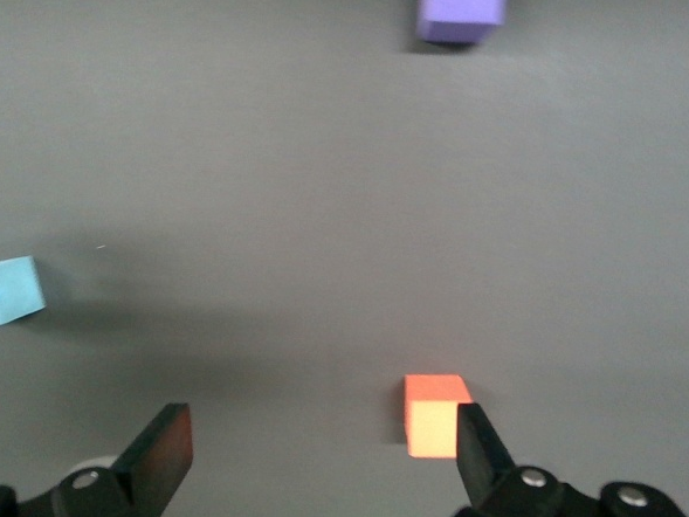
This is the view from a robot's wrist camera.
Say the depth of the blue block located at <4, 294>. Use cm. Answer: about 46.8 centimetres
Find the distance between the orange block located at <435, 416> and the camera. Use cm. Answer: about 45.6 centimetres
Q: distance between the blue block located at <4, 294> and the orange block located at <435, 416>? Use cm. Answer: about 46.5 centimetres
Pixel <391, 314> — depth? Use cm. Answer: about 49.9 centimetres
